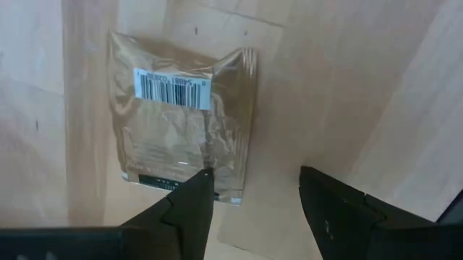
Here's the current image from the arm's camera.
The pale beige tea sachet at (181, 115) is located 4.3 cm from the end effector's fingertips.
